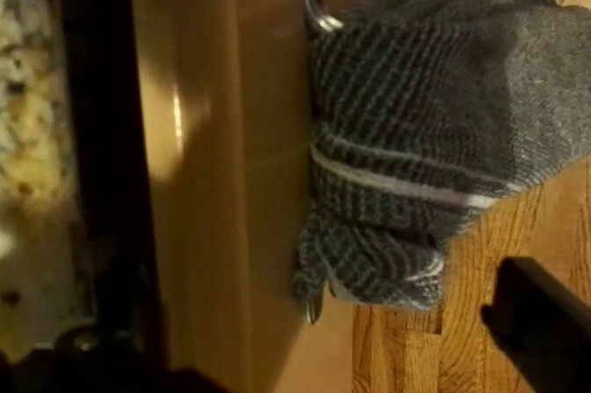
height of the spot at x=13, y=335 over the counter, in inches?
Its height is 0.0 inches.

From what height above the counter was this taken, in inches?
It's 3.2 inches up.

